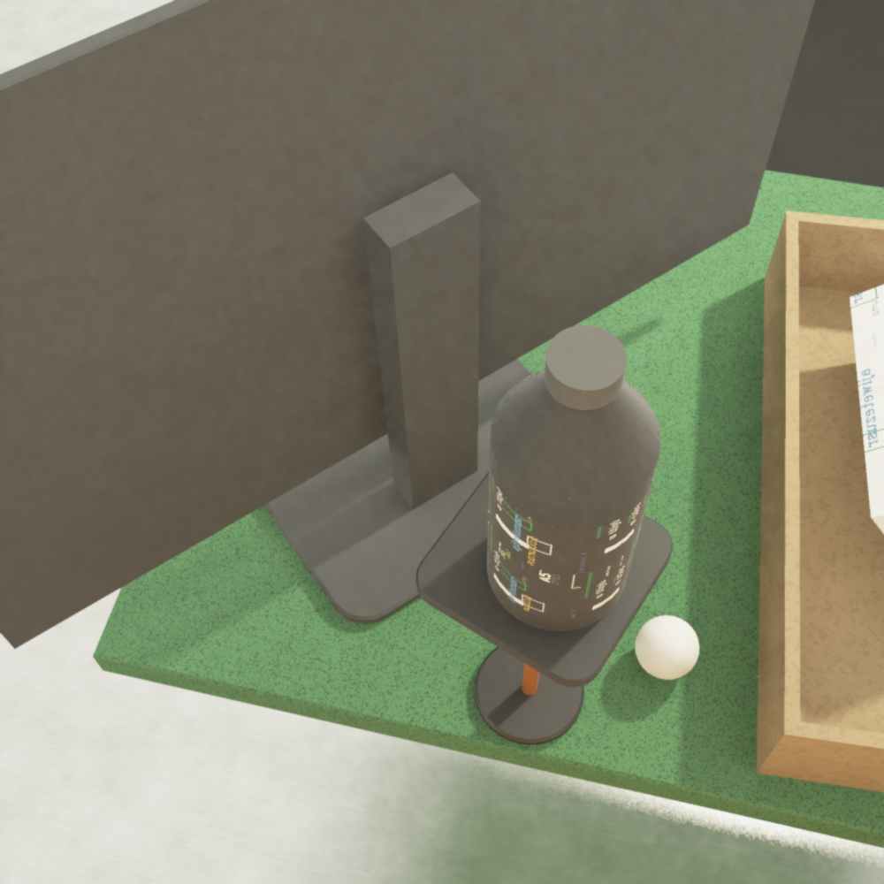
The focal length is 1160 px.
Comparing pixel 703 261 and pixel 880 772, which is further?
pixel 703 261

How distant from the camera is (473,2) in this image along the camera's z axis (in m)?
0.527

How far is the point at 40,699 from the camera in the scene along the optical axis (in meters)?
1.585

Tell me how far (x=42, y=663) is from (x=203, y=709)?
0.242 meters

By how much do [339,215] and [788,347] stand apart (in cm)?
36.2

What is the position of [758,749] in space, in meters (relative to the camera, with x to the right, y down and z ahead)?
(0.196, 0.190, 0.718)

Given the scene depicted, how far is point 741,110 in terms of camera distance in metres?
0.731

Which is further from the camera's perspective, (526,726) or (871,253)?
(871,253)

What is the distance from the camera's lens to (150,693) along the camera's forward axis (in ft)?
5.205

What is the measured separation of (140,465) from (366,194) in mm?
193

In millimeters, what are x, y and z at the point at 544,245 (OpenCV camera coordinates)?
(63, -121, 710)

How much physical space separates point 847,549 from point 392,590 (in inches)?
12.25

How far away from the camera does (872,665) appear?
0.746 m

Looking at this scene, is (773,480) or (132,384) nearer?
(132,384)

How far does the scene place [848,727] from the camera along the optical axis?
725mm

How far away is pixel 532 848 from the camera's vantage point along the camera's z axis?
1467mm

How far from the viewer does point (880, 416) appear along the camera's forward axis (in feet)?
2.467
